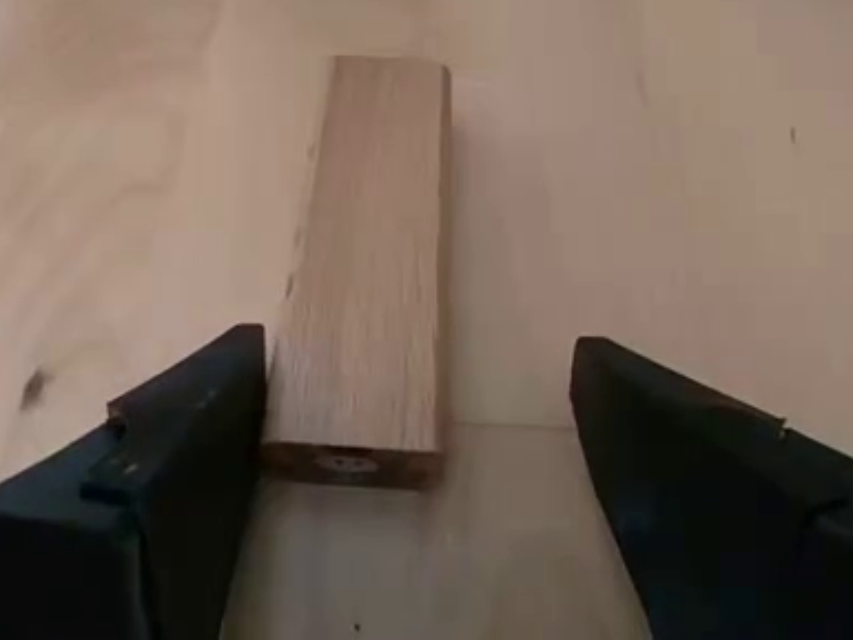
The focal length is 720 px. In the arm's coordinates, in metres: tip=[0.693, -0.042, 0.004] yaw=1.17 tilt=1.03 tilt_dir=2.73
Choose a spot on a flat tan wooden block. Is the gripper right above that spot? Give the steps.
Flat tan wooden block: pixel (366, 266)
Where the gripper would land: (438, 373)
Gap right in the image ≈ -0.011 m
Gap up in the image ≈ 0.010 m
Image right, in the arm's axes = (cos(yaw), sin(yaw)) = (cos(1.17), sin(1.17)) = (0.390, 0.921)
Image up, in the arm's axes = (-sin(yaw), cos(yaw)) = (-0.921, 0.390)
Move = gap right · image right + gap up · image up = -0.011 · (0.390, 0.921) + 0.010 · (-0.921, 0.390) = (-0.014, -0.006) m
Goal = tip + move = (0.693, -0.042) + (-0.014, -0.006) = (0.679, -0.048) m
Distance to move = √((-0.014)² + (-0.006)²) = 0.015 m
Lined up (within 0.02 m)? 0.015 < 0.02, so yes
